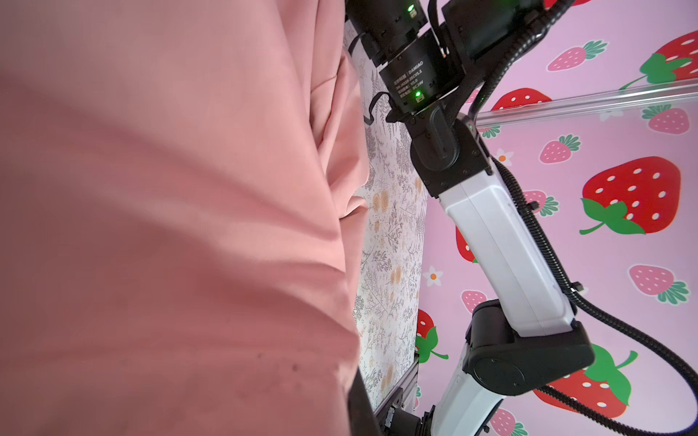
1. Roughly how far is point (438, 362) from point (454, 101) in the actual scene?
around 75.0 cm
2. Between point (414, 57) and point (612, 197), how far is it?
around 74.1 cm
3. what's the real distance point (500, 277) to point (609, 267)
around 60.4 cm
